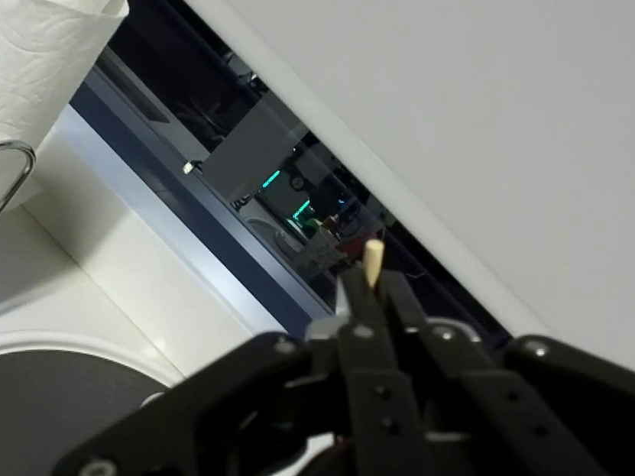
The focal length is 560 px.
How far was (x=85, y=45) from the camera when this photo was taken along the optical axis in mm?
326

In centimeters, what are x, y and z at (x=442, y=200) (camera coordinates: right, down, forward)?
(15.3, -4.6, 71.2)

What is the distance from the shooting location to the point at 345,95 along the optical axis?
0.713 m

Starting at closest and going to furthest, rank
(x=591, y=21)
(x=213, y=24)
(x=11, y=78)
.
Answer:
(x=11, y=78) < (x=591, y=21) < (x=213, y=24)

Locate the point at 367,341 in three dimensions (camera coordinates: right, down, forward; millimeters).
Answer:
(11, 23, 124)

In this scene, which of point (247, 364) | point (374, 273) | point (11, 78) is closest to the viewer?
point (247, 364)

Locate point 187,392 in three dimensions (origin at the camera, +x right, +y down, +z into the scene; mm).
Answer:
(-24, 28, 101)

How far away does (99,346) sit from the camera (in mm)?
560

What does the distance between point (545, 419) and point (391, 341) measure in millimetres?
43

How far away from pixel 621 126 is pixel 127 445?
0.689 meters

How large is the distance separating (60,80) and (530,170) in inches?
21.20

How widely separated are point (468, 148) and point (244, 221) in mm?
490

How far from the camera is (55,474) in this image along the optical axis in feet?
0.257

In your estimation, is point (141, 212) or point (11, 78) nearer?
point (11, 78)

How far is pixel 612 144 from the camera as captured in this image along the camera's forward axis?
0.659m

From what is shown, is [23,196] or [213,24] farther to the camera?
[213,24]

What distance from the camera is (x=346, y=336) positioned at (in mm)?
126

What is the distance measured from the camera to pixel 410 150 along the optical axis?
0.708m

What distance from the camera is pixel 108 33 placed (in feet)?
1.120

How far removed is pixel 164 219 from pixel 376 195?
0.279 meters

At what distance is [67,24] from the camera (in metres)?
0.303

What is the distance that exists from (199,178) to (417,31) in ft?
1.645
